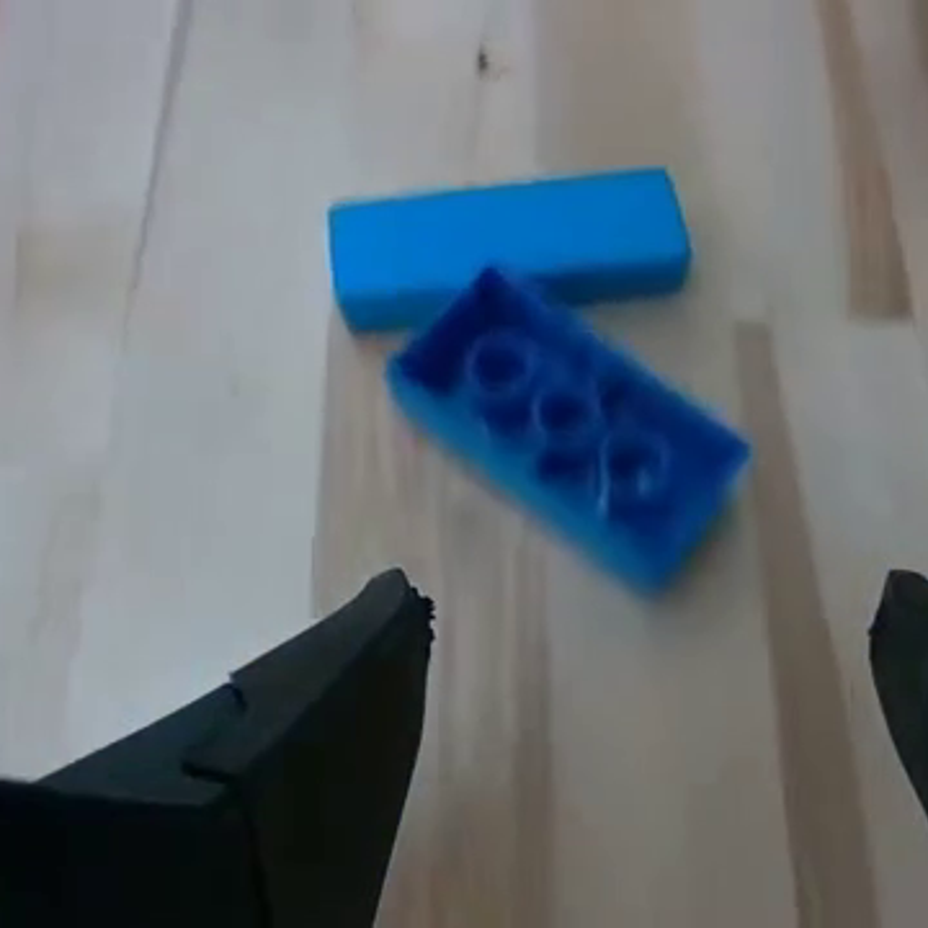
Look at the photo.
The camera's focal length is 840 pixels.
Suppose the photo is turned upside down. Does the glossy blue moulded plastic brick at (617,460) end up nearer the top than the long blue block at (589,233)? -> Yes.
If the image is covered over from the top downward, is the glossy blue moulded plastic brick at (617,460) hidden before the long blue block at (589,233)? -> No.
